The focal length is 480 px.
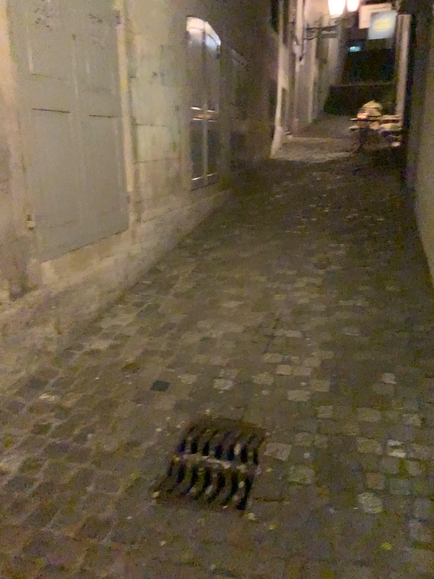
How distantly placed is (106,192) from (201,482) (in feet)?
6.90

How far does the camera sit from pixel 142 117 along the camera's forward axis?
3824mm

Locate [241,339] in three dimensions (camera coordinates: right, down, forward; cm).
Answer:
(16, 35, 295)

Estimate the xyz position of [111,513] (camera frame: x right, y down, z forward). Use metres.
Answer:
(-0.38, 0.84, 1.74)

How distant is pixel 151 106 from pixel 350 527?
3.45 m

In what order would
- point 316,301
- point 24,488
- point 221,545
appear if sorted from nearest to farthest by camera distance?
point 221,545 → point 24,488 → point 316,301

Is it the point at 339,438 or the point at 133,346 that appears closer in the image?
the point at 339,438

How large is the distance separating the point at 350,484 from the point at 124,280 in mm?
2349

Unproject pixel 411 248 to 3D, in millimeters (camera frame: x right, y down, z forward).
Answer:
(1757, -309, 4316)

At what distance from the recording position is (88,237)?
3100 mm

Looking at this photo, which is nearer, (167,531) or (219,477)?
(167,531)

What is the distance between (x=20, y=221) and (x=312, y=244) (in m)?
2.91

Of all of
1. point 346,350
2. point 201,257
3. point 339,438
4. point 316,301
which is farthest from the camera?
point 201,257

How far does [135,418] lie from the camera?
2.25 meters

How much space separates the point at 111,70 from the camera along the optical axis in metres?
3.21

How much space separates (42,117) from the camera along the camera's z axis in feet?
8.25

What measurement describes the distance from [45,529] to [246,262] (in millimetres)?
2873

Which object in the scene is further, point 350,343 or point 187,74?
point 187,74

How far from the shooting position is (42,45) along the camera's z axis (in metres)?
2.45

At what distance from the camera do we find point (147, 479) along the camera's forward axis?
75.6 inches

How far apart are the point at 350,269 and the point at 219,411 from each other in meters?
2.10

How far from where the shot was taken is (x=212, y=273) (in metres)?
3.96

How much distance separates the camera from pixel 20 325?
2.45m
